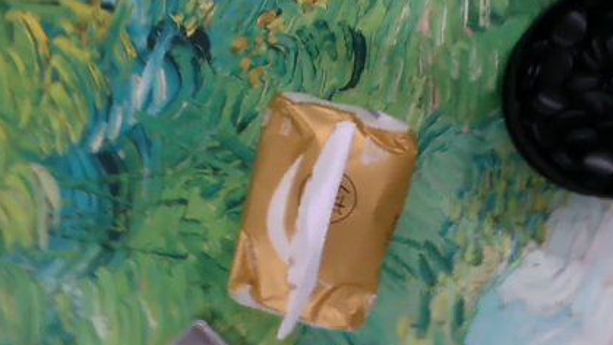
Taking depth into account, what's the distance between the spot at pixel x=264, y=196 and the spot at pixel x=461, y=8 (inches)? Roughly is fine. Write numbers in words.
seven inches
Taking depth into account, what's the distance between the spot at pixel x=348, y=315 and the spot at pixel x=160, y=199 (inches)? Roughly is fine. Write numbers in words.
six inches
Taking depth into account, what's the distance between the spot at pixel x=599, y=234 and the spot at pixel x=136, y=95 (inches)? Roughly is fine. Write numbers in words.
thirteen inches
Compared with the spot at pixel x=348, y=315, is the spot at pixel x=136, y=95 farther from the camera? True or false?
true
